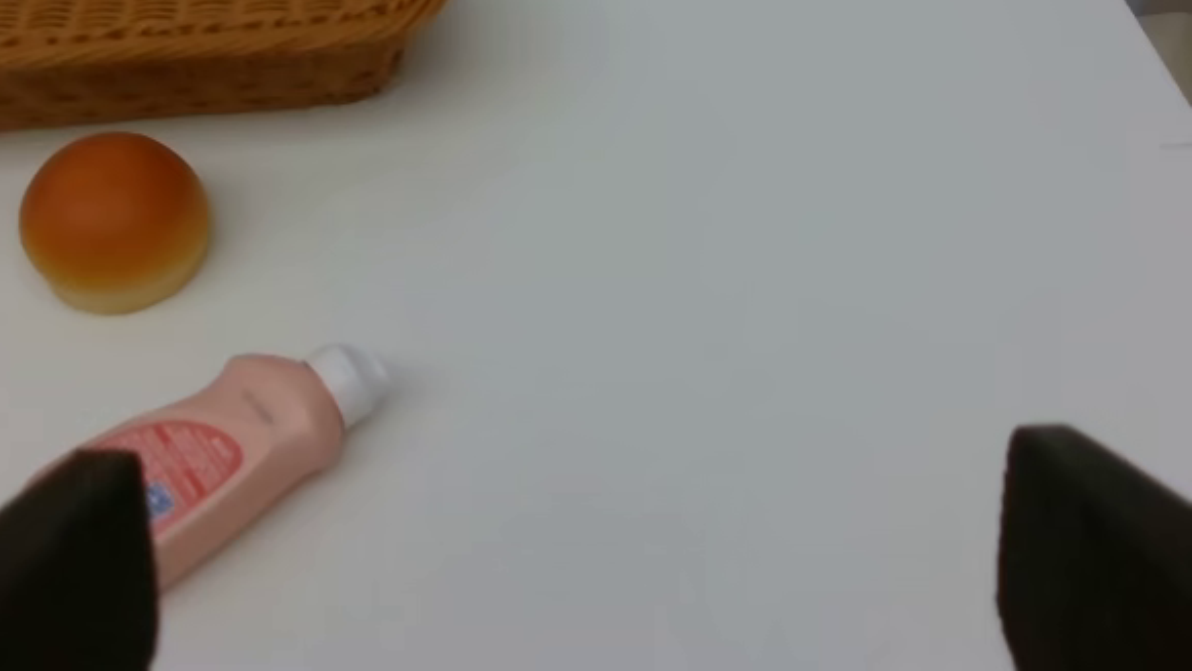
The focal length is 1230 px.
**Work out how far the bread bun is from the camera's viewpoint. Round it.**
Somewhere near 45 centimeters.

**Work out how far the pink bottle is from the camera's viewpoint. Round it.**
Somewhere near 39 centimeters.

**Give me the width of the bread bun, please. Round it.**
Best guess: 7 centimeters.

